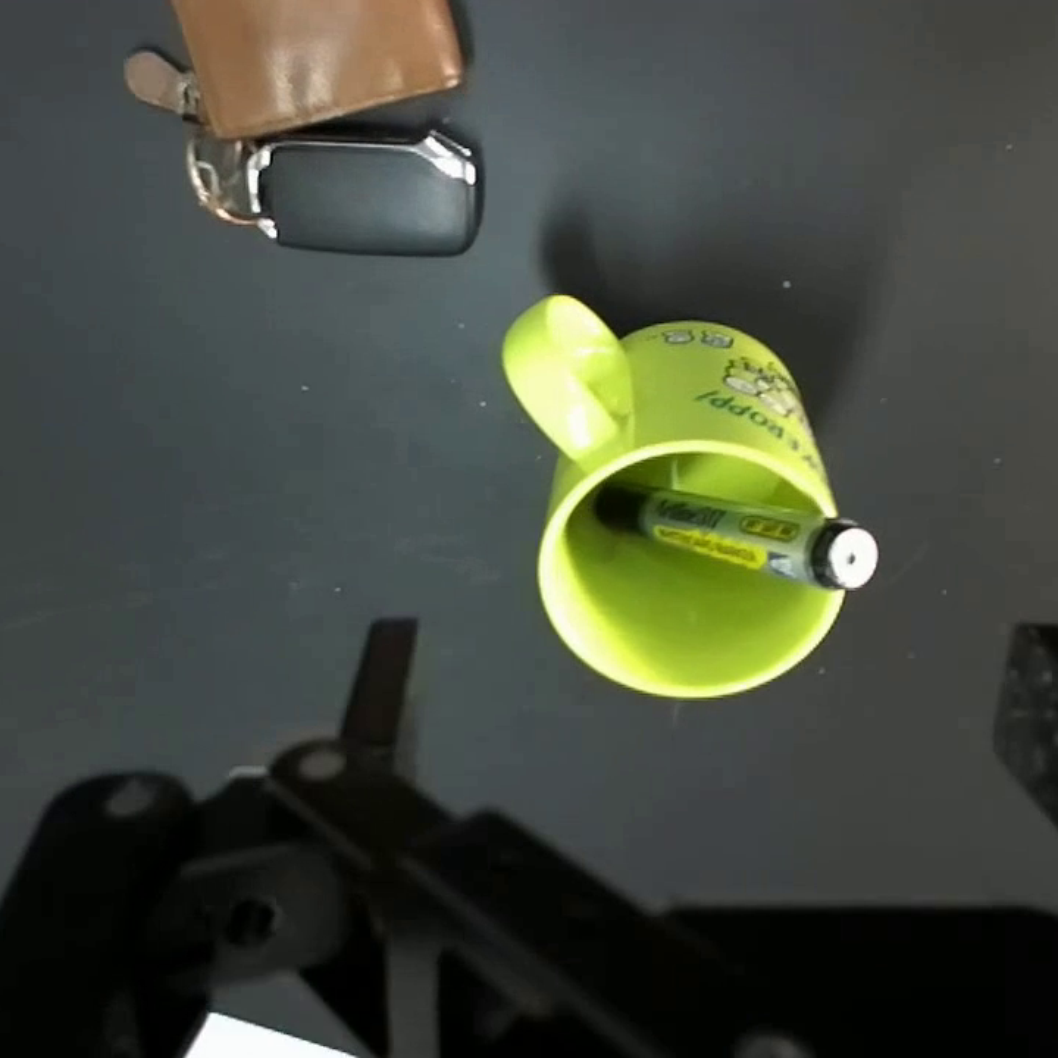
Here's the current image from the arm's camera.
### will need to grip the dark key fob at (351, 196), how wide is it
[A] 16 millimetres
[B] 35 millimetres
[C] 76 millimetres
B

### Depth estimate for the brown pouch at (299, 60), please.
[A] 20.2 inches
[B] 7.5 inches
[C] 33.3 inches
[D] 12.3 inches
D

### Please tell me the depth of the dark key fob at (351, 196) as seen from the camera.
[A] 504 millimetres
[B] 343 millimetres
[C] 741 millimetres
B

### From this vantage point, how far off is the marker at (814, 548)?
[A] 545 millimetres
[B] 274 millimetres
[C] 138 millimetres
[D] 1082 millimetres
B

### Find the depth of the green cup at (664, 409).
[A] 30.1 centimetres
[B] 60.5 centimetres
A

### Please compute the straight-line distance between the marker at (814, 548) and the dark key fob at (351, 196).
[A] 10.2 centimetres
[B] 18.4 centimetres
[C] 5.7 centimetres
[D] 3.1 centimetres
B

